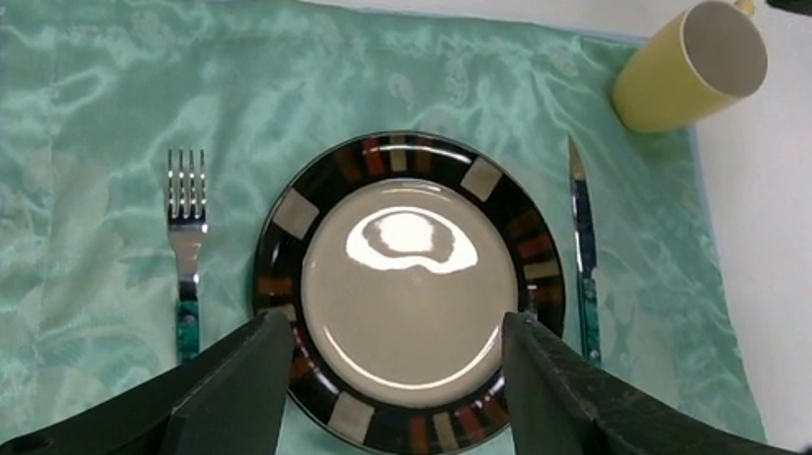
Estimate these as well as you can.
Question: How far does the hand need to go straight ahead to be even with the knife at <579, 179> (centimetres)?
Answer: 29.2 centimetres

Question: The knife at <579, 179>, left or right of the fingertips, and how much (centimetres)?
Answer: 13.8 centimetres to the right

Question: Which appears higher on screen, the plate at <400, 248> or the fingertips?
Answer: The plate at <400, 248>

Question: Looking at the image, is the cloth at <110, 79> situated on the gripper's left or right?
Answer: Left

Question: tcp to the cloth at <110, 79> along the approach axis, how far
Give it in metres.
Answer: 0.270 metres

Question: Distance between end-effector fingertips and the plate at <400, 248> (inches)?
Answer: 12.0 inches

